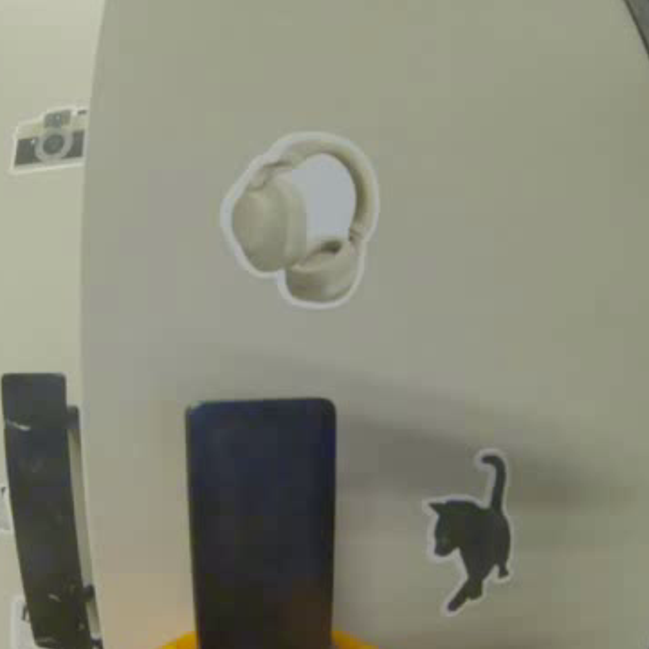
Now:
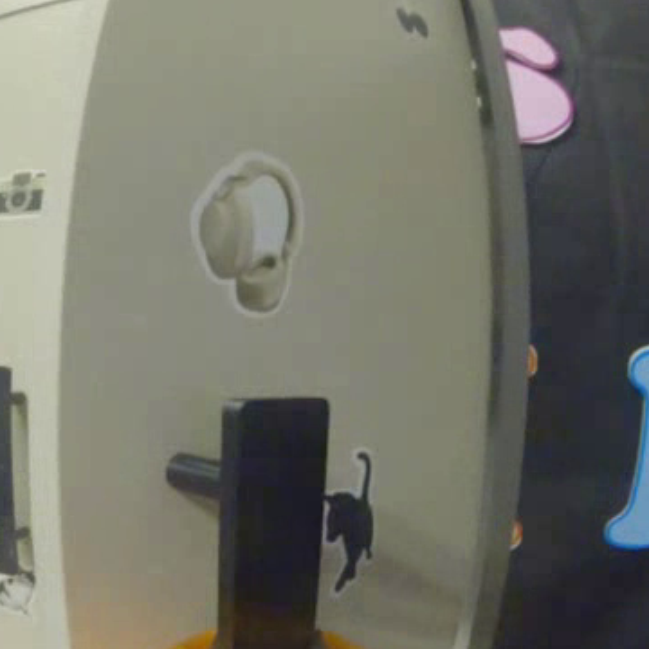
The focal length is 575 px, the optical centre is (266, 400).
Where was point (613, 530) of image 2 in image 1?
out of view
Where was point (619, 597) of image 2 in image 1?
out of view
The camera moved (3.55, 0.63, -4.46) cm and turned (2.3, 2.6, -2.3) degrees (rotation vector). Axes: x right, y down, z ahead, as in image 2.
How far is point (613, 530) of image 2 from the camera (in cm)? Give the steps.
Match in image 1: out of view, so can't triangulate
Depth ≈ 50.0 cm
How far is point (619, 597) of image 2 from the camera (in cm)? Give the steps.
Match in image 1: out of view, so can't triangulate
Depth ≈ 50.2 cm
